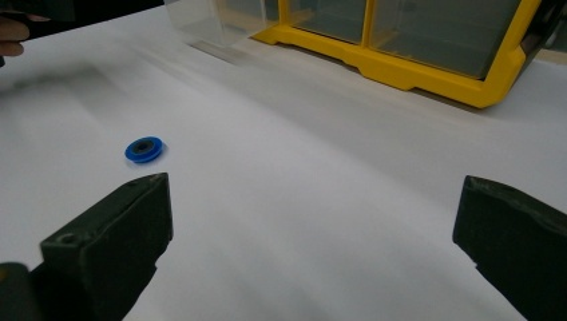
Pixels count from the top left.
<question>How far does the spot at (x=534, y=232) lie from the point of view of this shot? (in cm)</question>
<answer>Somewhere near 6.6 centimetres.</answer>
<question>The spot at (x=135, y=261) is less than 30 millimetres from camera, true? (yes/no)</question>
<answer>no</answer>
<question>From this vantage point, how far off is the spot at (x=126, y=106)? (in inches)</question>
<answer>The camera is 11.8 inches from the spot at (x=126, y=106).</answer>
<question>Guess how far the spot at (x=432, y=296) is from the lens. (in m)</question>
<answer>Roughly 0.146 metres.</answer>
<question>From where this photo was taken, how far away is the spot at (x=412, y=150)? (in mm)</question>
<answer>Approximately 224 millimetres.</answer>
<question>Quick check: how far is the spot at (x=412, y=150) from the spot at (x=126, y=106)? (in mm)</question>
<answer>Estimated: 278 millimetres.</answer>
